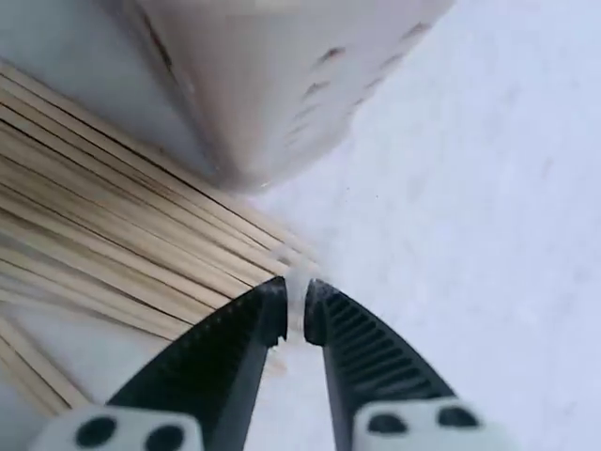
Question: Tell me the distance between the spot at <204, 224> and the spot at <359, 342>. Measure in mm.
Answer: Just about 112 millimeters.

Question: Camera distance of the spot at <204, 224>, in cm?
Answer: Maybe 19.2 centimeters.

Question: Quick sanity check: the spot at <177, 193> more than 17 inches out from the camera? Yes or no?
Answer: No

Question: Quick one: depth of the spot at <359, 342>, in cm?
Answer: About 10.2 centimeters.

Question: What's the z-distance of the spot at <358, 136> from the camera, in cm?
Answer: Approximately 20.4 centimeters.

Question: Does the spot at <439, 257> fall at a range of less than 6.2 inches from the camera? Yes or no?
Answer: No

